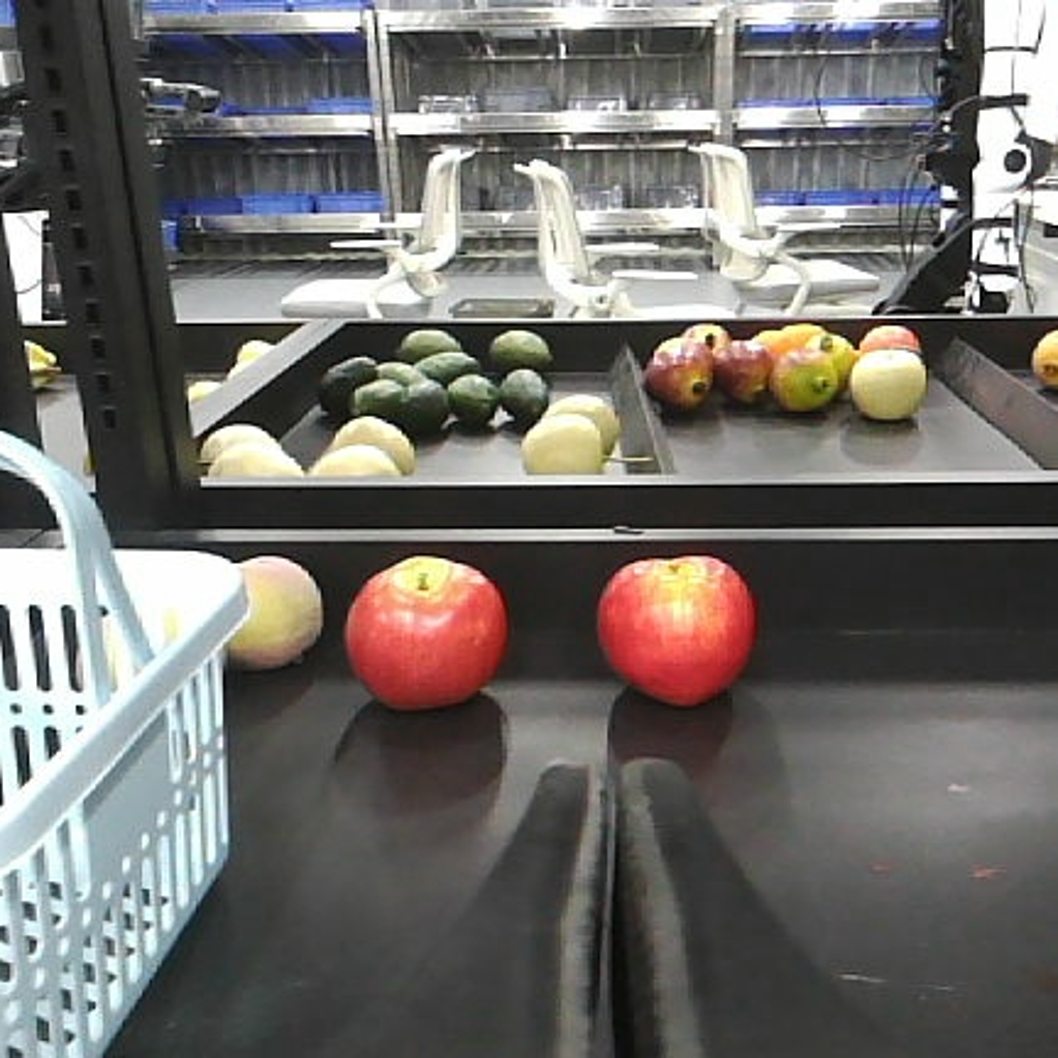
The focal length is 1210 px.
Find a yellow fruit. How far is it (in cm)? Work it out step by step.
Position in the image: (285, 613)
Endpoints: (269, 667), (286, 558)
Size in pixels = sqrt((286 - 269)**2 + (667 - 558)**2) = 110 px
Physical size ~ 7.3 cm
Distance from the camera = focal length * physical size / size in pixels = 1210 * 7.3 / 110 = 80.3 cm
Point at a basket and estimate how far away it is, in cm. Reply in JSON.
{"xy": [30, 797], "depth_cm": 37.8}
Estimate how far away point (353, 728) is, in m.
0.730
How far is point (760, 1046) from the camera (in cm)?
6.9
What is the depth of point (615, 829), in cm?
10.4
